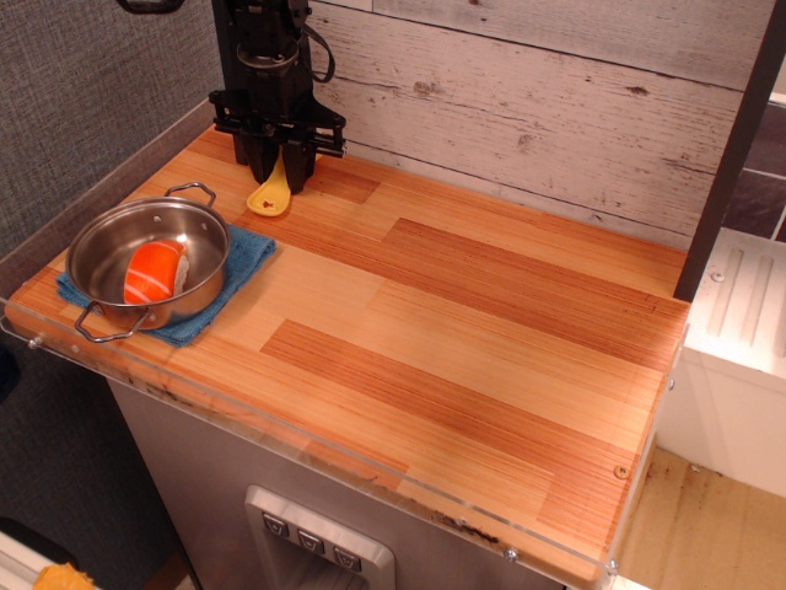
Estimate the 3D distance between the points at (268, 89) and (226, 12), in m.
0.055
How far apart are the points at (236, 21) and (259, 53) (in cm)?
2.4
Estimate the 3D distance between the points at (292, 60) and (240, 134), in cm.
7.6
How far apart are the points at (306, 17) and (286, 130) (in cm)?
8.1
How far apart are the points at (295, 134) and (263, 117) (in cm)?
2.5
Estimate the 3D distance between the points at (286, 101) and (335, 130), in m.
0.039
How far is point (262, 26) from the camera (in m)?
0.468
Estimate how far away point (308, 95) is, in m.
0.537
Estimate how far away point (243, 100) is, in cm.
53.4
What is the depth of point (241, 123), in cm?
53.9
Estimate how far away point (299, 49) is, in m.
0.508
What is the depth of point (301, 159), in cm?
53.6
